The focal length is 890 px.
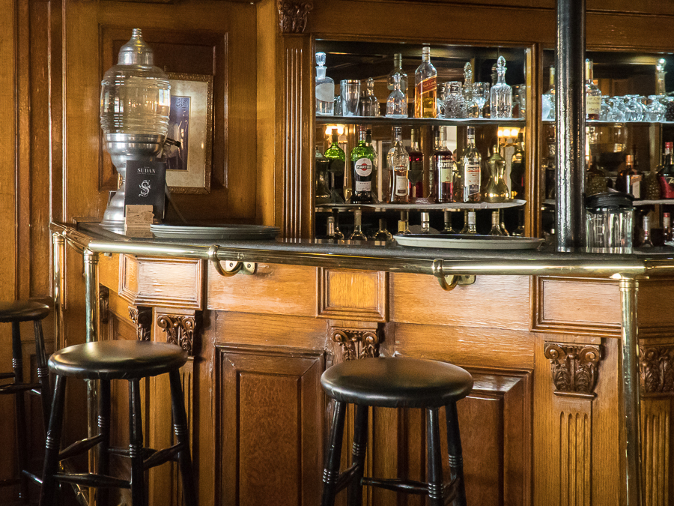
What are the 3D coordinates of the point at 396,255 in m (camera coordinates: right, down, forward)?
(0.16, 0.01, 2.51)

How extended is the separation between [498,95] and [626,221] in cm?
168

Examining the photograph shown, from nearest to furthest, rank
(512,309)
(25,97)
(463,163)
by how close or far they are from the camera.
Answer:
(512,309) < (25,97) < (463,163)

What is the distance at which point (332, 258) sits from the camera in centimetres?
260

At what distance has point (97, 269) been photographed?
11.3 ft

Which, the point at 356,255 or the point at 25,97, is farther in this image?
the point at 25,97

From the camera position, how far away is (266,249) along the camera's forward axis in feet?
8.64

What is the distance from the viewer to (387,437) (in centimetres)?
272

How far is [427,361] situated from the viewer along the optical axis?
2.32 metres

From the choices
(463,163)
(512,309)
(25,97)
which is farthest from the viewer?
(463,163)

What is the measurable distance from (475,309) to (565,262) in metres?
0.34

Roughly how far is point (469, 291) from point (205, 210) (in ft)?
5.99

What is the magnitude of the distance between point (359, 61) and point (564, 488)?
2.53 metres

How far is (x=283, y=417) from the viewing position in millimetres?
2845

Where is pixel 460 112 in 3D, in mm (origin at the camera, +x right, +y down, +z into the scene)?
(621, -706, 4531)

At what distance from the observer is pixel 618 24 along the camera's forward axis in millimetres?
4614

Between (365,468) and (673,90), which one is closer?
(365,468)

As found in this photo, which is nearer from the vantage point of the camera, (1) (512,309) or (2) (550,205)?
(1) (512,309)

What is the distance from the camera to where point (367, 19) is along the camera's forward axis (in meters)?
4.19

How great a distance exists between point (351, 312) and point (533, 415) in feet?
1.95

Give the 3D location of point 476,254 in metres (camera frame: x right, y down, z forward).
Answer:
(0.39, 0.00, 2.53)

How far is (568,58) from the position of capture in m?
3.07

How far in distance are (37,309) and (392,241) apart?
56.5 inches
